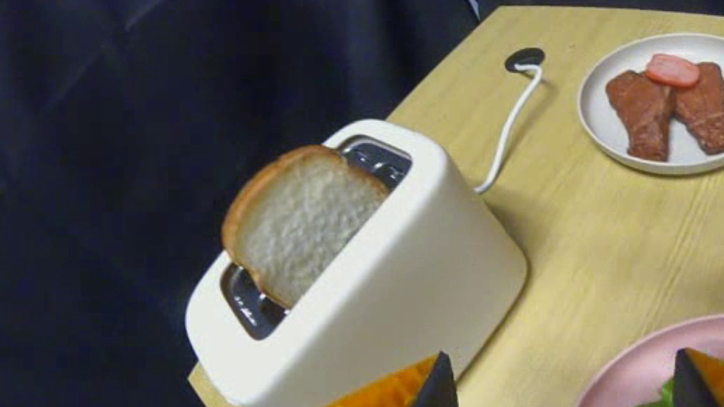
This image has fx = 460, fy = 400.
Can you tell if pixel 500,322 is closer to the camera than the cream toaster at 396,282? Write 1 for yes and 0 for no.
0
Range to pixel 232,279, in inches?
11.7 in
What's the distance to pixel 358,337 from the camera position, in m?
0.248 m
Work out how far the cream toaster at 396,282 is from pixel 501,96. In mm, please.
377 mm
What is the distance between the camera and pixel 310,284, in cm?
25.1 cm
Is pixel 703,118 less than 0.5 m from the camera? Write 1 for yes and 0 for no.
1
